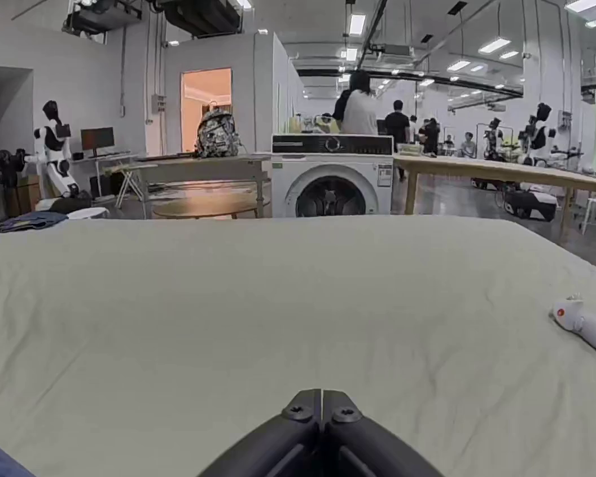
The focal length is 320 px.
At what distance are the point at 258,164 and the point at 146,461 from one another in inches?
61.02

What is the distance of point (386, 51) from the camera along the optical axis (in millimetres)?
7476

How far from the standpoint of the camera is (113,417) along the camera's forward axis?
0.271 meters

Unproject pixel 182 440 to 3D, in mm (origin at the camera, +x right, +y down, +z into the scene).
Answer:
(-114, 190, 255)

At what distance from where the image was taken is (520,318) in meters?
0.417

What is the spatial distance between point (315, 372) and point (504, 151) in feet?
22.512

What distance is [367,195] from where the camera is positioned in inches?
60.54

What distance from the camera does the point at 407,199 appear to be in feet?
5.257

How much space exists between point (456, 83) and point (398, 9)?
2.753 m

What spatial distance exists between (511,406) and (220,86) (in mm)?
7162

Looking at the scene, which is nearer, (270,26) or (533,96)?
(533,96)

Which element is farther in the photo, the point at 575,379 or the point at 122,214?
the point at 122,214

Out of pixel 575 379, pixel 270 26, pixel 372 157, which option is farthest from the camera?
pixel 270 26

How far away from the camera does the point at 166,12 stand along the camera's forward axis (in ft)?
14.393

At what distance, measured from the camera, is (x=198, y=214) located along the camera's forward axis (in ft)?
5.785

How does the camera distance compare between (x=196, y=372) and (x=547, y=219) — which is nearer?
(x=196, y=372)

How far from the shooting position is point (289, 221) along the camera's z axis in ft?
3.358

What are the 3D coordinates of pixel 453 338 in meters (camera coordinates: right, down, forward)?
(0.212, 0.136, 0.390)

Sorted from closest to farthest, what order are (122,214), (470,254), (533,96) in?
(470,254), (122,214), (533,96)

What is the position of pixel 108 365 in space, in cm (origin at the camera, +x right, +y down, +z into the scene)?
(-24.8, 16.0, 35.0)

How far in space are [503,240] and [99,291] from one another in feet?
3.332

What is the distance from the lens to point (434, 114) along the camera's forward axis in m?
7.485

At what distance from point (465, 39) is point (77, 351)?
31.438 ft
